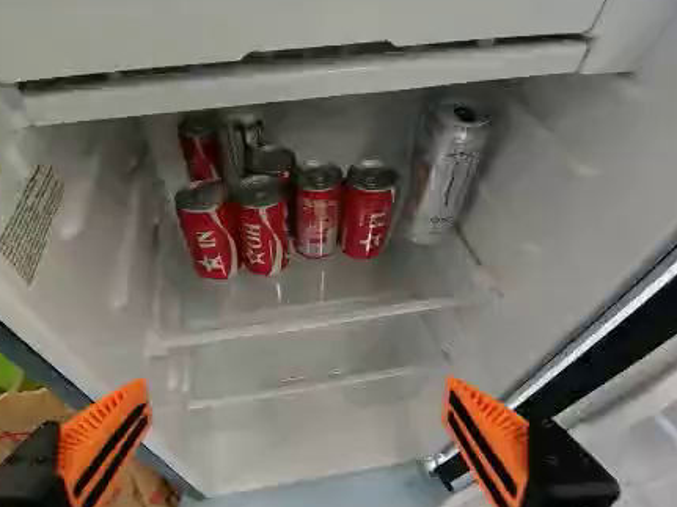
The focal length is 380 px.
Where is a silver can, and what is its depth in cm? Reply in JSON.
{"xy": [454, 129], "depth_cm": 35.8}
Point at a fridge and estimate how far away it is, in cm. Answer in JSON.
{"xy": [52, 43], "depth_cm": 17.0}
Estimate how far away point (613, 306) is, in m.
0.30
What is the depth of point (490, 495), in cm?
13.8
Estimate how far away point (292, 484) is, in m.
0.66
